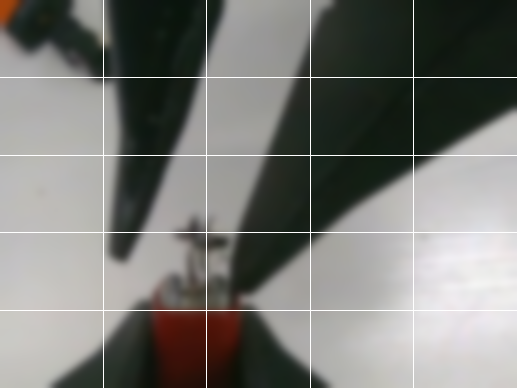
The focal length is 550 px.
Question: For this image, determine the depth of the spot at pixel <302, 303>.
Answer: 30.8 cm

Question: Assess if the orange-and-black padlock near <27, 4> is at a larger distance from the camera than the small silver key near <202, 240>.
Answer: yes

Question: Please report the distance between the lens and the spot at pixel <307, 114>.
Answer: 11.0 cm

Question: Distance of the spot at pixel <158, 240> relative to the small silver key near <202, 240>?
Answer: 21.0 cm

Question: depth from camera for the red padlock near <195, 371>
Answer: 11.0 cm

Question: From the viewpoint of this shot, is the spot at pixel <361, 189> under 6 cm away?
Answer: no

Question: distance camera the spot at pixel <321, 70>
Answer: 11.1 cm

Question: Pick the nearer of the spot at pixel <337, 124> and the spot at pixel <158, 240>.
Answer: the spot at pixel <337, 124>

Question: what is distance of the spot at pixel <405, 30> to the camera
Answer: 8.3 cm

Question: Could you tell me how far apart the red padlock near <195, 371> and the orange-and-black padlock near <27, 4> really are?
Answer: 31.4 cm

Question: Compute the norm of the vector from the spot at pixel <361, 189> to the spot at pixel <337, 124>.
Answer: 1.2 cm

